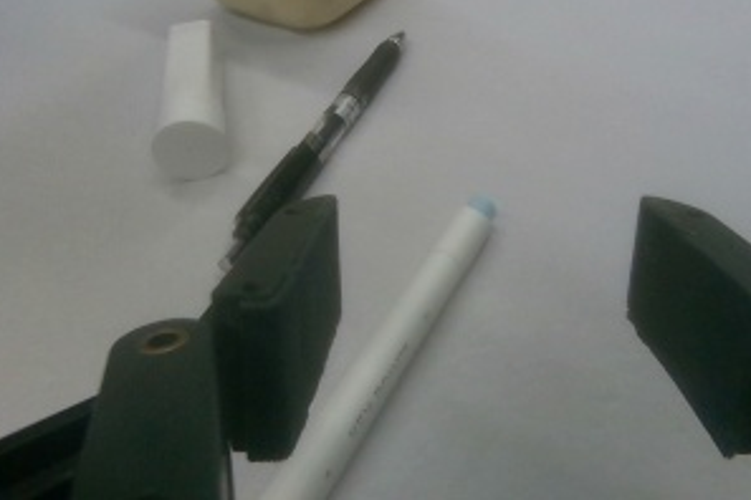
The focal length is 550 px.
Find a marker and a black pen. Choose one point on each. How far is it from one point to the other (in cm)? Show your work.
Marker: at (309, 473), depth ≈ 12.6 cm
Black pen: at (286, 183), depth ≈ 19.3 cm
Gap in the image plane ≈ 7.3 cm
Depth gap = 19.3 - 12.6 = 6.7 cm
Distance = sqrt(gap in the image plane^2 + depth gap^2) = sqrt(7.3^2 + 6.7^2) = 9.9 cm
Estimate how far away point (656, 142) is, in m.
0.22
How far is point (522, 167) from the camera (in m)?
0.21
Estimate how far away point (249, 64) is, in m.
0.27
